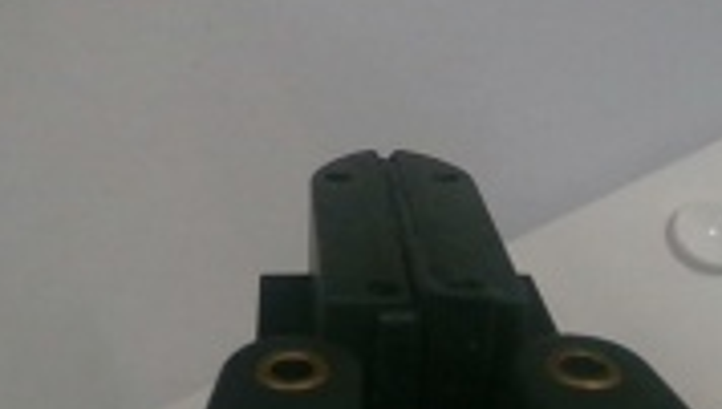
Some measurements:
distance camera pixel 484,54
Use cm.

Close to 23.2 cm.

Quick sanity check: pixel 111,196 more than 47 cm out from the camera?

No.

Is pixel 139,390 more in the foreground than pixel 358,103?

Yes.

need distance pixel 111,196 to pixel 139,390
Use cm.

Roughly 4.8 cm.

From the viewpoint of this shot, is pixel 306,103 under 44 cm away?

Yes.

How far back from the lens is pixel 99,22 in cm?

I'd say 22.7 cm.

